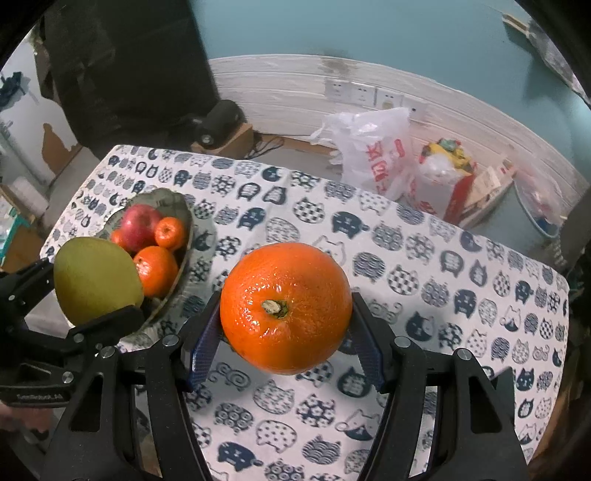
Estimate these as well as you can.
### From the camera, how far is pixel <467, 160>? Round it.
approx. 49 cm

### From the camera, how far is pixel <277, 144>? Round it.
approx. 94 cm

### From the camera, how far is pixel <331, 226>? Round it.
approx. 28 cm

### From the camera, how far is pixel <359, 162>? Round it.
approx. 62 cm

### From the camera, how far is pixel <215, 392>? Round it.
approx. 20 cm

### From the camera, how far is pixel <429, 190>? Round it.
approx. 51 cm

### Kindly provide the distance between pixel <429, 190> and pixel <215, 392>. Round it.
approx. 62 cm

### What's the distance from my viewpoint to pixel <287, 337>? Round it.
approx. 8 cm

